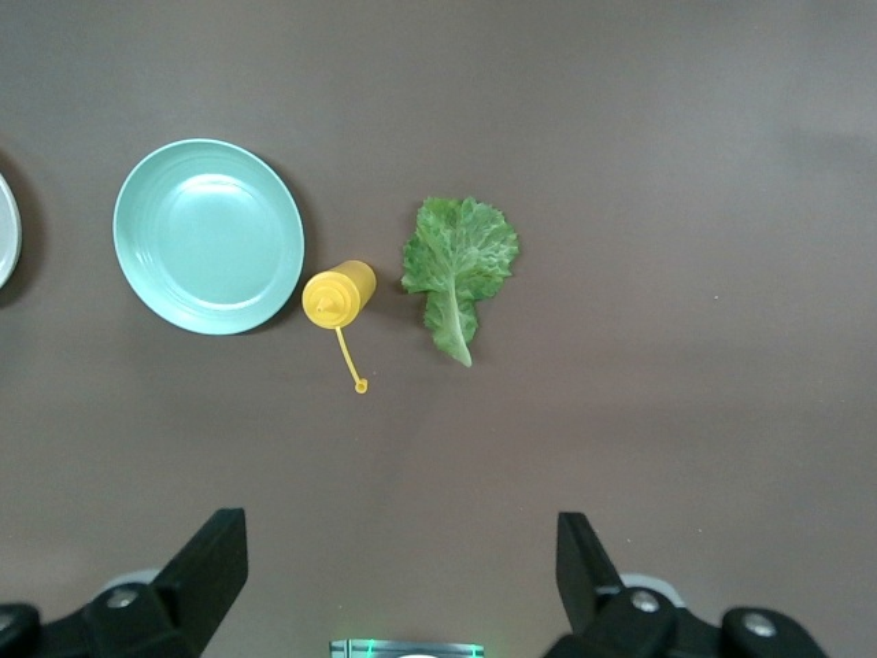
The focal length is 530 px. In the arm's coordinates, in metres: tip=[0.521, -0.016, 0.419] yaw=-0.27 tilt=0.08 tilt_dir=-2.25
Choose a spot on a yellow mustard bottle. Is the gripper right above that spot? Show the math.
Yellow mustard bottle: at (337, 295)
Where the gripper would land: (440, 314)
Error right in the image ≈ -0.078 m
Error up in the image ≈ 0.039 m
Image right, in the arm's axes = (cos(yaw), sin(yaw)) = (cos(-0.27), sin(-0.27)) = (0.964, -0.267)
Image up, in the arm's axes = (-sin(yaw), cos(yaw)) = (0.267, 0.964)
Move = error right · image right + error up · image up = -0.078 · (0.964, -0.267) + 0.039 · (0.267, 0.964) = (-0.065, 0.058) m
New position = tip + move = (0.521, -0.016) + (-0.065, 0.058) = (0.456, 0.042) m
Distance to move = √((-0.065)² + 0.058²) = 0.087 m
Lined up (within 0.02 m)? 0.087 ≥ 0.02, so no
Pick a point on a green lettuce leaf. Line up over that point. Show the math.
Green lettuce leaf: at (458, 261)
Where the gripper would land: (440, 314)
Error right in the image ≈ 0.019 m
Error up in the image ≈ 0.056 m
Image right, in the arm's axes = (cos(yaw), sin(yaw)) = (cos(-0.27), sin(-0.27)) = (0.964, -0.267)
Image up, in the arm's axes = (-sin(yaw), cos(yaw)) = (0.267, 0.964)
Move = error right · image right + error up · image up = 0.019 · (0.964, -0.267) + 0.056 · (0.267, 0.964) = (0.033, 0.049) m
New position = tip + move = (0.521, -0.016) + (0.033, 0.049) = (0.554, 0.033) m
Distance to move = √(0.033² + 0.049²) = 0.059 m
Lined up to begin with (within 0.02 m)? 0.059 ≥ 0.02, so no
